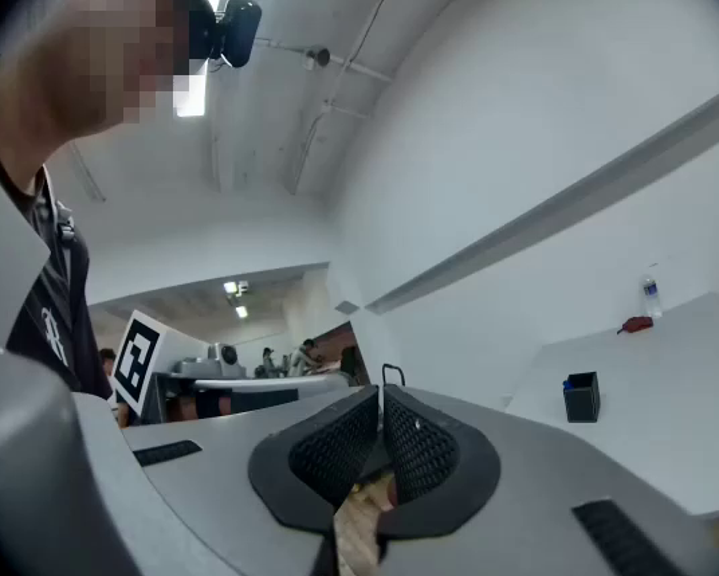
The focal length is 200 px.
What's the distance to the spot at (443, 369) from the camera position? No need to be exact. 4 feet
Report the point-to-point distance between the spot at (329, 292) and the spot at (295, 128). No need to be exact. 5 feet
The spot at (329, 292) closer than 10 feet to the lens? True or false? true
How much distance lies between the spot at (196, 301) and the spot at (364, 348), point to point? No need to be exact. 12 feet
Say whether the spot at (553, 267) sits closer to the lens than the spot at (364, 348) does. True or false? true
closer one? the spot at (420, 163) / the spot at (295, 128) the spot at (420, 163)
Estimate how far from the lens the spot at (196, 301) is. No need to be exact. 11 feet
